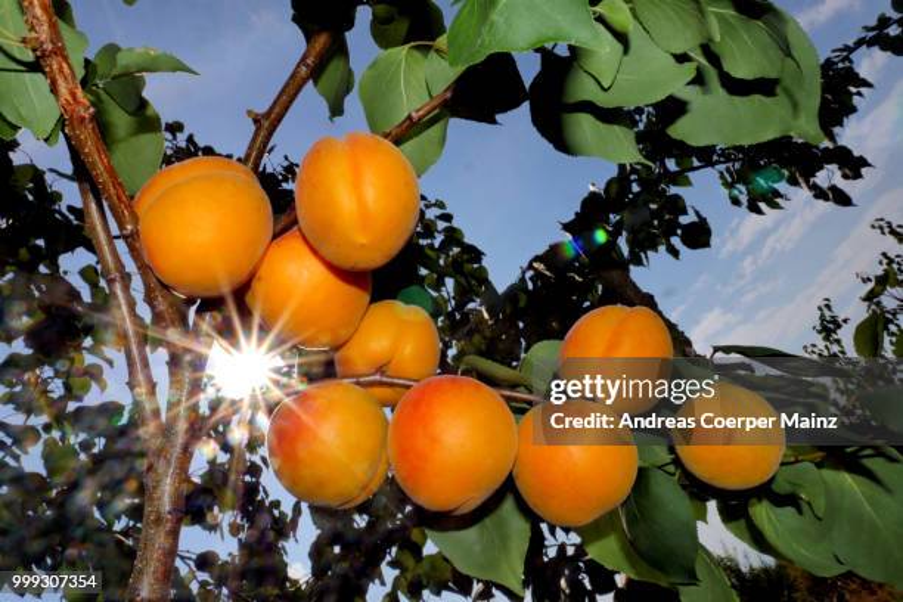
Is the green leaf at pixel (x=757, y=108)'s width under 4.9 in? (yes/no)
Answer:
yes
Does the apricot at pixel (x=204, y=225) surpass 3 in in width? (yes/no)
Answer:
no
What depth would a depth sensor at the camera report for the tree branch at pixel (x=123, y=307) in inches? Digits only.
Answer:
12.1
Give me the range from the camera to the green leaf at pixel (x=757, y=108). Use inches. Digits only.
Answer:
13.1
